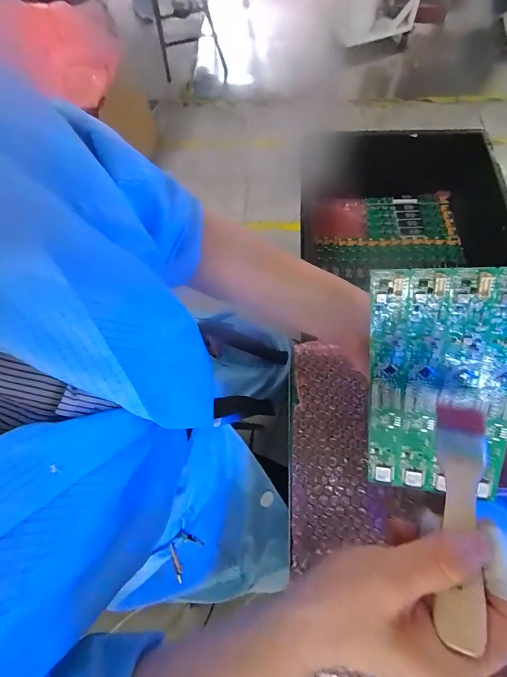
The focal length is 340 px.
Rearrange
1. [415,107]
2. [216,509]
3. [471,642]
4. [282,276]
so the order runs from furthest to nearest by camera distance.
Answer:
[415,107] → [216,509] → [282,276] → [471,642]

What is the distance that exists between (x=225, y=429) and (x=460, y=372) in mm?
286

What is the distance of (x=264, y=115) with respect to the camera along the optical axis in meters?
1.84

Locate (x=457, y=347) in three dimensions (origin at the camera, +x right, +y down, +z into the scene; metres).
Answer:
(0.145, 0.006, 0.228)

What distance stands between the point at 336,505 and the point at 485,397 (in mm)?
200

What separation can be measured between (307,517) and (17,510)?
275 mm

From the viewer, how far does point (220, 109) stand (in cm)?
193.1

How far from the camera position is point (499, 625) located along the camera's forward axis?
0.481ft

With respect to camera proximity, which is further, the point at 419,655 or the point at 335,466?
the point at 335,466

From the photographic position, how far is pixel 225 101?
1.98 meters

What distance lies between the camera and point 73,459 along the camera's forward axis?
198mm

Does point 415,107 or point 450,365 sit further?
point 415,107

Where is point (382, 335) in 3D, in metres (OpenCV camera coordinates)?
(0.097, -0.002, 0.245)

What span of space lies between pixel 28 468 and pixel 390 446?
0.847ft

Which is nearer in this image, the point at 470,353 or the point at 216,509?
the point at 470,353

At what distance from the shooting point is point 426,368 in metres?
0.24

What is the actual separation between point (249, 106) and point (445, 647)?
7.469 feet

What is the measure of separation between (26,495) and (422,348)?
253 mm

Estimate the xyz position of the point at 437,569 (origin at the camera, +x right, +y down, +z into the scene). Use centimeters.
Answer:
(8.9, 11.1, 15.7)

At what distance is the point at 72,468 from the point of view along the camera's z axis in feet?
0.65

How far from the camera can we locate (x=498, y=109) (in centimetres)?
174.6

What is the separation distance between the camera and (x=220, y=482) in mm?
440

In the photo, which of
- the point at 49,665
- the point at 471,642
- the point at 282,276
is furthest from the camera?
the point at 282,276
